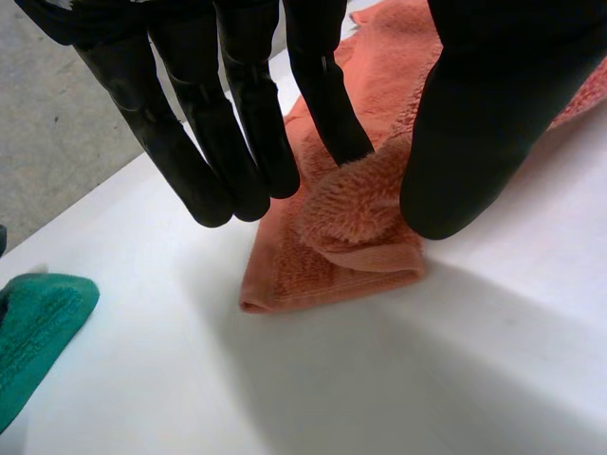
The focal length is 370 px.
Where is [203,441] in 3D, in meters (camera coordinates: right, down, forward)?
(-0.036, 0.076, 0.133)

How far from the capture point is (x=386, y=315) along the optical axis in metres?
0.134

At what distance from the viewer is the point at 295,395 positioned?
128 mm

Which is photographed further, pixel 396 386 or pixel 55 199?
pixel 55 199

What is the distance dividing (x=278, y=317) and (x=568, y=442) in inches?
4.02

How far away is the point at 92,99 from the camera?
0.518 m

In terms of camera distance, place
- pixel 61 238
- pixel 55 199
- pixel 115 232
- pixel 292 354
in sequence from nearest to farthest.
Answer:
pixel 292 354, pixel 115 232, pixel 61 238, pixel 55 199

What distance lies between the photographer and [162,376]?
0.166 meters

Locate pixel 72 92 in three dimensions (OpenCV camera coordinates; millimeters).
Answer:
(-316, -189, 503)

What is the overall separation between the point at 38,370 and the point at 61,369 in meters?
0.012

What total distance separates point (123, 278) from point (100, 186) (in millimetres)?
342

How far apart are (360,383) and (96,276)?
0.773ft

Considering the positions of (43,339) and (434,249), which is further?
(43,339)

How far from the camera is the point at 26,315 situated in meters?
0.224

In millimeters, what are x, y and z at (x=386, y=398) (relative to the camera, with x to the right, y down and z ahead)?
(25, 52, 114)

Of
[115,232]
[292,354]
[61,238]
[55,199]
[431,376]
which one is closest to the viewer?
[431,376]

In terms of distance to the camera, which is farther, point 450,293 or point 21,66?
point 21,66

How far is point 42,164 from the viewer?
507 mm

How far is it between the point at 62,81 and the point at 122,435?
510 mm

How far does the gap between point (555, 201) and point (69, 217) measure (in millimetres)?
526

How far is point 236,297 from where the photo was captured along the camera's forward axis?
181 mm

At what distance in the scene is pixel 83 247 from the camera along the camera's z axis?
1.138 ft

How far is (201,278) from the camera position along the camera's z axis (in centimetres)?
20.9
